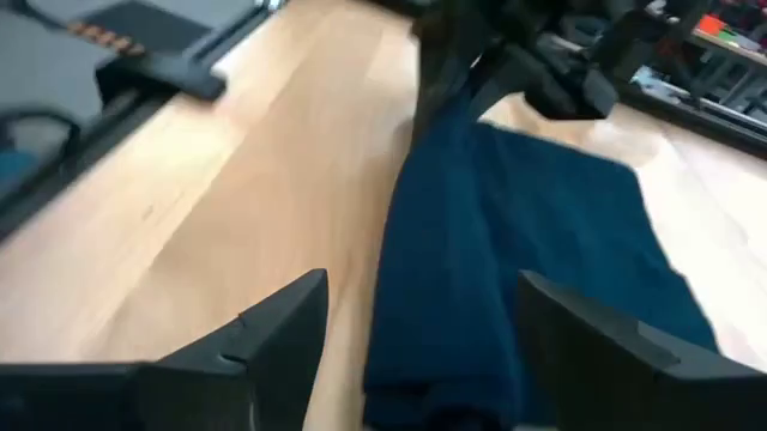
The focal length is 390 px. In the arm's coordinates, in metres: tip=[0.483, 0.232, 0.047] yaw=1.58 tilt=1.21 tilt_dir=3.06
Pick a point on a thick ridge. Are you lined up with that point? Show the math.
Thick ridge: at (448, 299)
Where the gripper would land, going straight down: (385, 356)
Gap right in the image ~ 0.023 m
Gap up in the image ~ 0.022 m
Image right, in the arm's axes = (cos(yaw), sin(yaw)) = (cos(1.58), sin(1.58)) = (-0.009, 1.000)
Image up, in the arm's axes = (-sin(yaw), cos(yaw)) = (-1.000, -0.009)
Move = gap right * image right + gap up * image up = 0.023 * (-0.009, 1.000) + 0.022 * (-1.000, -0.009) = (-0.022, 0.023) m
New position = tip + move = (0.483, 0.232) + (-0.022, 0.023) = (0.461, 0.255) m
Length of the move = sqrt((-0.022)**2 + 0.023**2) = 0.032 m
Lined up (within 0.02 m)? 0.032 >= 0.02, so no
